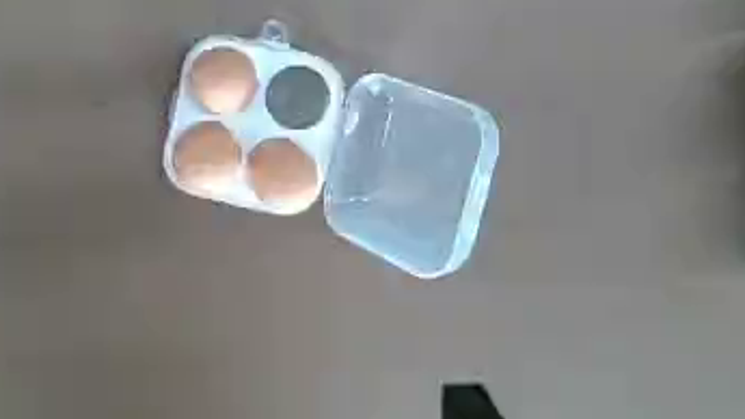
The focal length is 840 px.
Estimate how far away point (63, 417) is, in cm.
58.8
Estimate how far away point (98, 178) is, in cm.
56.3
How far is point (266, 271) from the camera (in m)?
0.57
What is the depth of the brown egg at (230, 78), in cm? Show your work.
Real size ~ 4.0 cm
Edges: (191, 88), (256, 72)
Apparent size = sqrt((256 - 191)**2 + (88 - 72)**2) = 67 px
Depth = focal length * real size / apparent size = 840 * 4.0 / 67 = 50.1 cm
